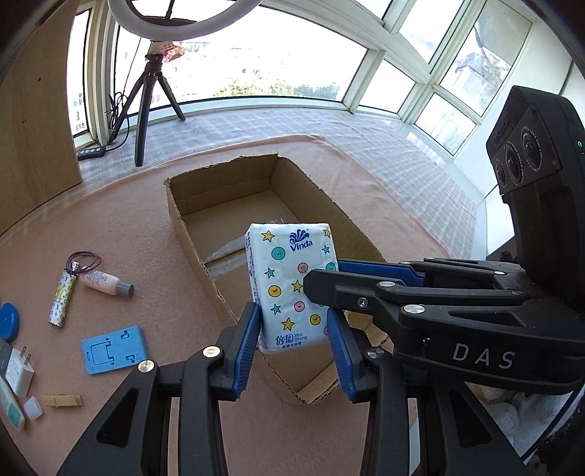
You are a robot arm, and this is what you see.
Between the tripod at x=146, y=95 and the small pink bottle at x=106, y=283, the object deeper in the scene is the tripod.
The straight-line distance between the white Vinda tissue pack at x=290, y=286 and the surface at x=251, y=241 is 0.032 m.
From the camera's viewpoint, the closer of the blue phone stand at x=115, y=349 and the white Vinda tissue pack at x=290, y=286 is the white Vinda tissue pack.
